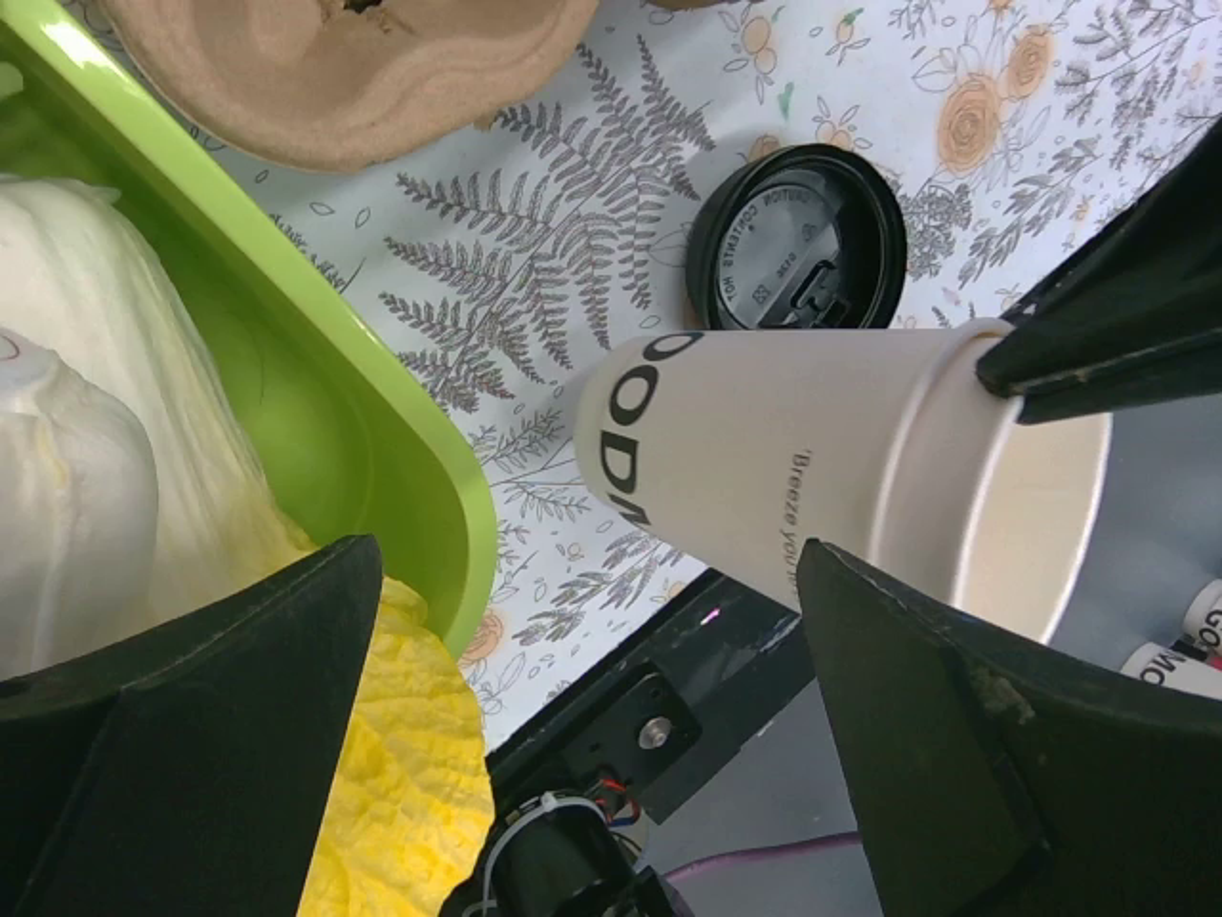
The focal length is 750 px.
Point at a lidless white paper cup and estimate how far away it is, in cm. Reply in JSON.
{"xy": [745, 444], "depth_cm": 17.9}
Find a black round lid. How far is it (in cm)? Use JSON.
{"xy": [799, 243], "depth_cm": 29.8}
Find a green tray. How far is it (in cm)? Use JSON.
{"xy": [358, 449], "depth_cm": 24.7}
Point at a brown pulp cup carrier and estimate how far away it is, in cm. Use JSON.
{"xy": [308, 85], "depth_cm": 17.0}
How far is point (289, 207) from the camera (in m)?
0.223
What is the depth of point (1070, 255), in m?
0.410
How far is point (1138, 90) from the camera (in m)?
0.383
